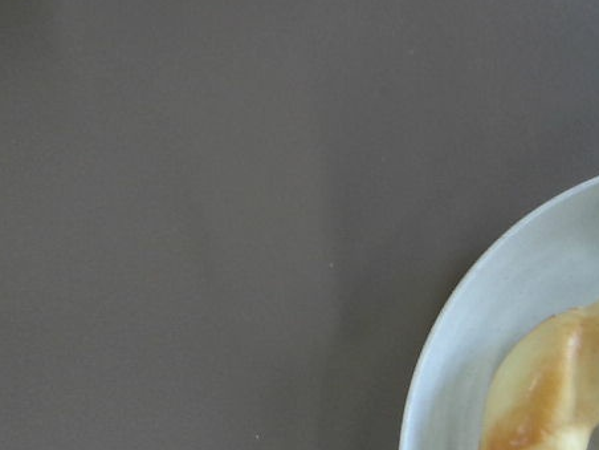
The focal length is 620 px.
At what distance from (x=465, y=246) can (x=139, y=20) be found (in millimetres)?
146

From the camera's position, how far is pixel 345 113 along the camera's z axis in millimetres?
224

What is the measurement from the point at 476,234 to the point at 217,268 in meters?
0.09

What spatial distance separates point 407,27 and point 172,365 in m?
0.15

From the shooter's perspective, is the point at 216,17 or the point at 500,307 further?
the point at 216,17

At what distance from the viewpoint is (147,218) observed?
226 millimetres

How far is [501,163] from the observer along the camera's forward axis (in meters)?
0.22

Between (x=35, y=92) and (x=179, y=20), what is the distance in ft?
0.19

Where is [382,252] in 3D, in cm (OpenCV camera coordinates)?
(3.0, 1.0, 22.2)

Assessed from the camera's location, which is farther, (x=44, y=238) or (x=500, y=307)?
(x=44, y=238)

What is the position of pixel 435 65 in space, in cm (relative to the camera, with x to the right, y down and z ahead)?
(5.0, -5.9, 22.3)

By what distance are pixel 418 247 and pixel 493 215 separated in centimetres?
3.0

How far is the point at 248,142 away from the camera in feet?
0.74

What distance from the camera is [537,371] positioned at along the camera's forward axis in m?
0.19

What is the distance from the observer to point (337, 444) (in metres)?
0.22

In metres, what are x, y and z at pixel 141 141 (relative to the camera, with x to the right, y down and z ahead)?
(-0.058, -0.031, 0.227)

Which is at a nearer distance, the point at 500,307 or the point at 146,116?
the point at 500,307

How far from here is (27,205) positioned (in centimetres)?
22.8

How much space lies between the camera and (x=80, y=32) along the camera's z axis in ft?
0.75

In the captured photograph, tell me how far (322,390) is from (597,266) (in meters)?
0.10

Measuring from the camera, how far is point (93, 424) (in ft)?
0.73
